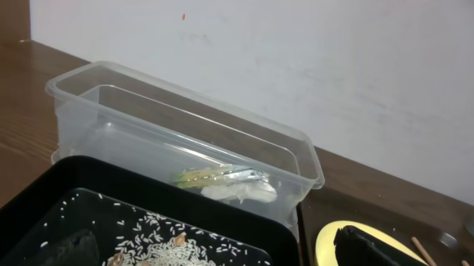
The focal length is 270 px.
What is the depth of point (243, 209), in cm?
32.1
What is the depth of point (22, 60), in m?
0.522
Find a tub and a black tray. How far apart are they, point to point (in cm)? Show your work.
Tub: at (115, 114), depth ≈ 26.8 cm
Black tray: at (33, 221), depth ≈ 24.3 cm
Gap across the image ≈ 12.2 cm
Depth gap = 26.8 - 24.3 = 2.5 cm
Distance = sqrt(gap across the image^2 + depth gap^2) = sqrt(12.2^2 + 2.5^2) = 12.5 cm
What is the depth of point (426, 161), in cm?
58.5
